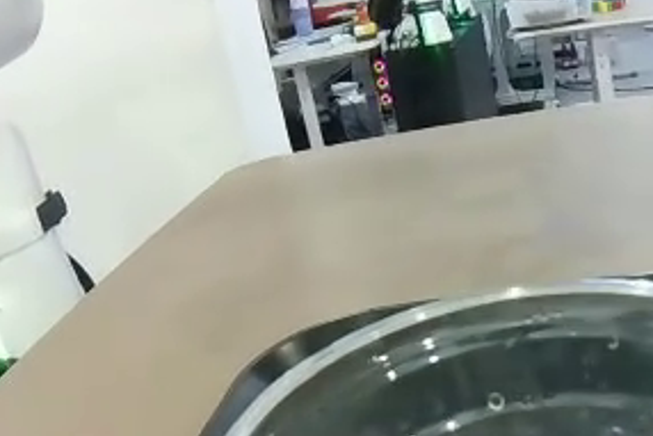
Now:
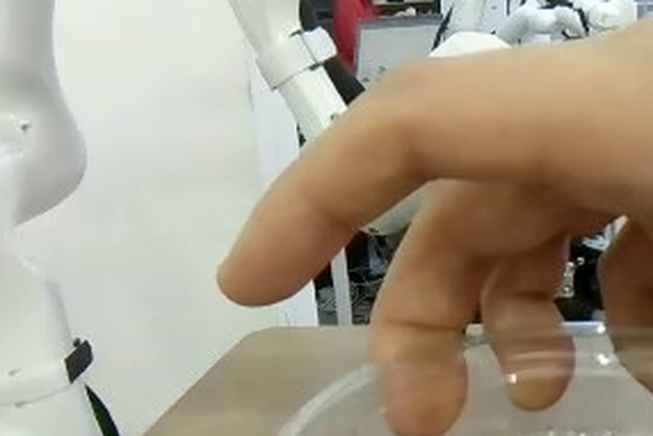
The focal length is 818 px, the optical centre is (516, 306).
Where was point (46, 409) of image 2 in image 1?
[21, 264]
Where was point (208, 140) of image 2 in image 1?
[174, 46]
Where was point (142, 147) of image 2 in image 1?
[107, 65]
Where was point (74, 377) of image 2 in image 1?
[47, 228]
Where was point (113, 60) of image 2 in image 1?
out of view
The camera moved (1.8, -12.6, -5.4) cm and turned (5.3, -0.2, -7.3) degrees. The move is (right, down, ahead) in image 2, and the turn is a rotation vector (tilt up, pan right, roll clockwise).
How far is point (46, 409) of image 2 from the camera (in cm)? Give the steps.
Match in image 1: (21, 264)
Lens distortion: too large to triangulate
Estimated depth: about 66.8 cm
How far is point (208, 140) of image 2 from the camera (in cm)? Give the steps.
Match in image 1: (174, 46)
Lens distortion: too large to triangulate
Estimated depth: about 166.2 cm
